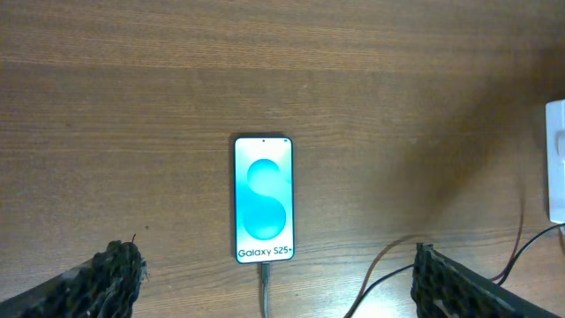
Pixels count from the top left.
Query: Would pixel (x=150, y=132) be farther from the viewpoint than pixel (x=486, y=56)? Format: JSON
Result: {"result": false}
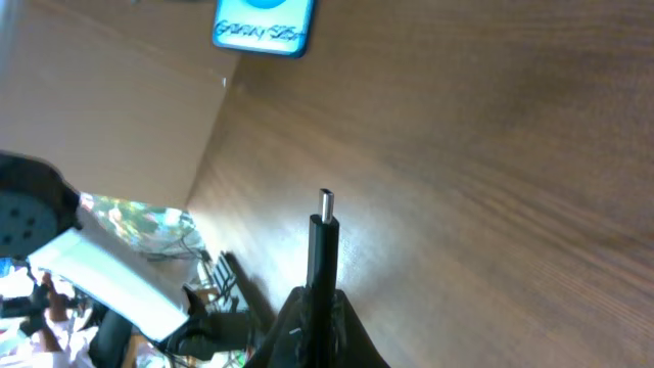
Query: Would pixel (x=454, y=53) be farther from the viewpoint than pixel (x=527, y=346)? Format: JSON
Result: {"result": true}
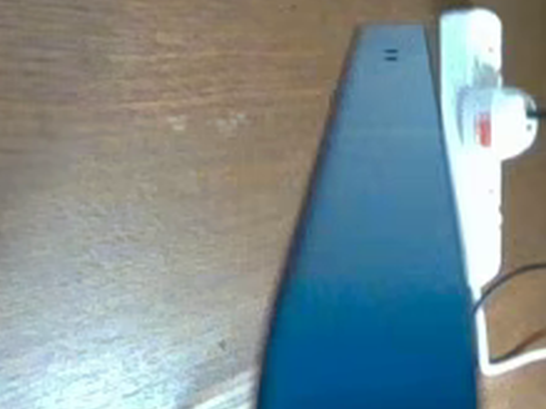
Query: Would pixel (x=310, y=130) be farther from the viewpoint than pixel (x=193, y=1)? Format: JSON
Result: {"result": true}
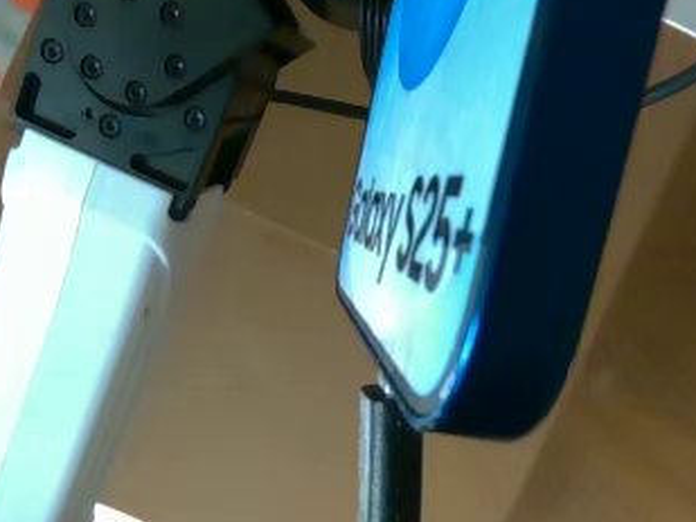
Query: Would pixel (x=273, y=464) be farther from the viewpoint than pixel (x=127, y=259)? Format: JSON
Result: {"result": true}
